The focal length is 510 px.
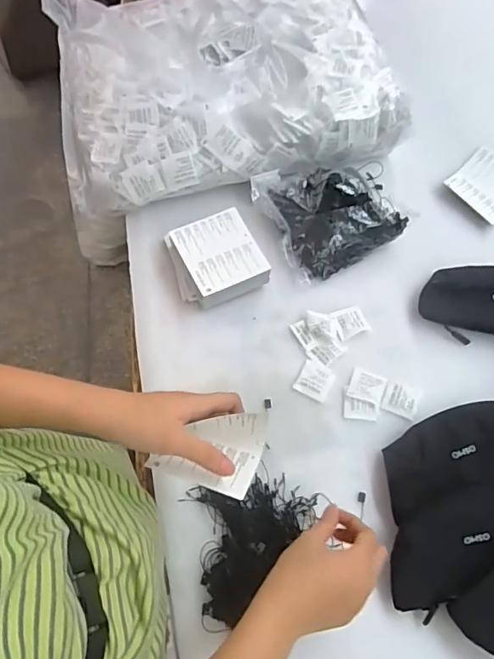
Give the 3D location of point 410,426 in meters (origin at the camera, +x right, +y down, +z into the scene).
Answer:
(0.187, 0.111, 0.571)

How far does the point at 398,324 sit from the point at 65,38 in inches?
23.67

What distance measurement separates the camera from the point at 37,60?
1942mm

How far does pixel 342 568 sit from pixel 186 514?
0.183 meters

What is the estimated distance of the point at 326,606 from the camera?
1.299 feet

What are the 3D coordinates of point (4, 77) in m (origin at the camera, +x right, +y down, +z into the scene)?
(-0.870, -0.904, 1.922)

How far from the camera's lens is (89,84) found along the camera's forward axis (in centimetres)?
70.1

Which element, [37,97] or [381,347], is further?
[37,97]

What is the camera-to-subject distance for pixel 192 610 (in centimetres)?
48.3

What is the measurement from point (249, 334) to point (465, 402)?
26.8 centimetres

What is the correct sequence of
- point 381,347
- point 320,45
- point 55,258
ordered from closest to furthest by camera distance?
point 381,347 < point 320,45 < point 55,258

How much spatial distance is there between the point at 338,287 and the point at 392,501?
26.9 cm

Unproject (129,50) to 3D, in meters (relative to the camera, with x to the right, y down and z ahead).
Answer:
(-0.155, -0.366, 0.702)

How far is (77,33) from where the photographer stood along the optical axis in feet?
2.377

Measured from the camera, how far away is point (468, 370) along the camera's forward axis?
1.987 feet

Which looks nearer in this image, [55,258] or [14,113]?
[55,258]

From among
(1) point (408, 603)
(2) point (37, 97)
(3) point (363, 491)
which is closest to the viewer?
(1) point (408, 603)

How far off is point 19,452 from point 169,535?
0.636 feet

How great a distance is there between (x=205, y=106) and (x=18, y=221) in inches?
45.83

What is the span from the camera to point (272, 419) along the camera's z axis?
0.573 metres

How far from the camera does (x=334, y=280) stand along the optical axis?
655mm

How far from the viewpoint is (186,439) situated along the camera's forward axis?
1.292 ft

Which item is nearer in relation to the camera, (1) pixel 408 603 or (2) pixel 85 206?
(1) pixel 408 603
